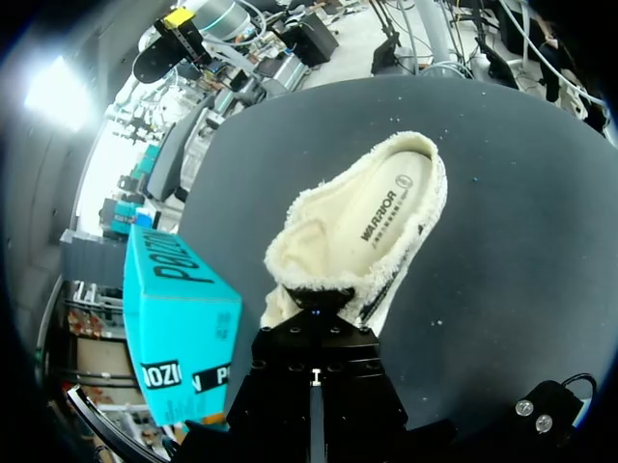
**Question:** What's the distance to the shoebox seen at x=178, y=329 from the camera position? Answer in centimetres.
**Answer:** 19.9cm

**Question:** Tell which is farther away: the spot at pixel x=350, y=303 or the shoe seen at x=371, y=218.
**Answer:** the shoe seen at x=371, y=218

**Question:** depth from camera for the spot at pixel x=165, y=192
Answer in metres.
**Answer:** 0.924m

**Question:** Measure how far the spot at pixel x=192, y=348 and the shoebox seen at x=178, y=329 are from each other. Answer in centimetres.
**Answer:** 4.3cm

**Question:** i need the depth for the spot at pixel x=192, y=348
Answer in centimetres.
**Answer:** 21.8cm

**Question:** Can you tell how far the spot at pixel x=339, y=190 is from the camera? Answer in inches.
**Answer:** 5.8in

